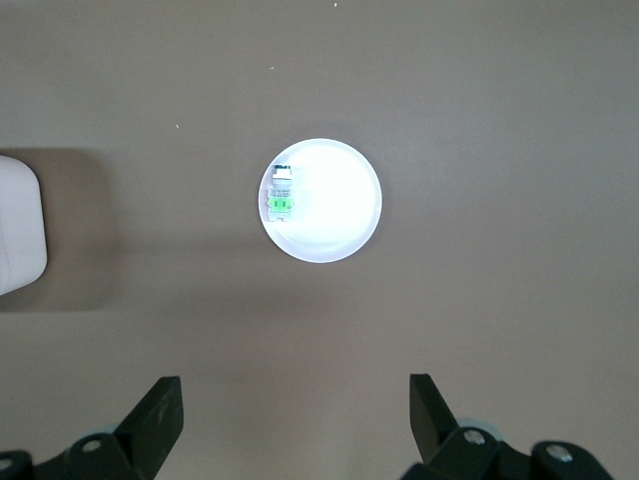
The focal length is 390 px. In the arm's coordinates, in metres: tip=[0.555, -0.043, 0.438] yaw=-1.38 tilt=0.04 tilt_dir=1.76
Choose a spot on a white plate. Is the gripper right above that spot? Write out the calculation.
White plate: pixel (335, 190)
Spot straight below the gripper: (322, 247)
Error right in the picture: about 0.022 m
Error up in the picture: about 0.087 m
Picture right, in the arm's axes = (cos(yaw), sin(yaw)) = (cos(-1.38), sin(-1.38)) = (0.190, -0.982)
Picture up, in the arm's axes = (-sin(yaw), cos(yaw)) = (0.982, 0.190)
Move = error right * picture right + error up * picture up = 0.022 * (0.190, -0.982) + 0.087 * (0.982, 0.190) = (0.090, -0.005) m
New position = tip + move = (0.555, -0.043) + (0.090, -0.005) = (0.645, -0.048) m
Length of the move = sqrt(0.090^2 + (-0.005)^2) = 0.090 m
Lined up (within 0.02 m)? 0.090 >= 0.02, so no
